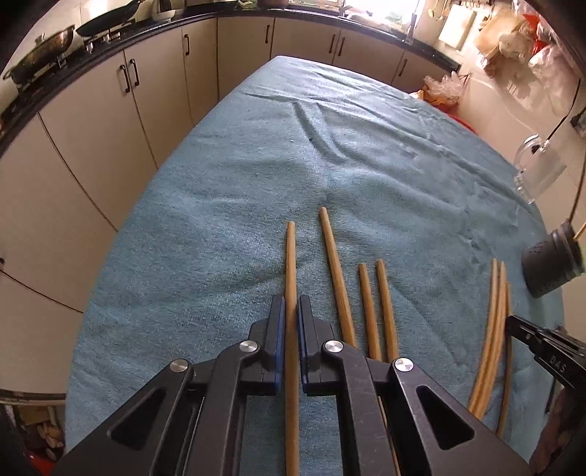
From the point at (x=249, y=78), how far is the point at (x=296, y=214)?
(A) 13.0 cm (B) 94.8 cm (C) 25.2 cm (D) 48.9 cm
(C) 25.2 cm
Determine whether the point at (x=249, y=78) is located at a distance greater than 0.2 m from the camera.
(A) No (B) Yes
(B) Yes
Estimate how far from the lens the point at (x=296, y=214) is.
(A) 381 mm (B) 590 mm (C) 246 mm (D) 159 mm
(D) 159 mm
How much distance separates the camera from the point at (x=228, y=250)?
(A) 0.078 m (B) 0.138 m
(B) 0.138 m
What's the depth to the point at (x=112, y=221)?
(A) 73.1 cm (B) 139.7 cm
(A) 73.1 cm
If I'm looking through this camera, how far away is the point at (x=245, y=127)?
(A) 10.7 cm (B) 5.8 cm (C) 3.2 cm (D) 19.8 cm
(D) 19.8 cm
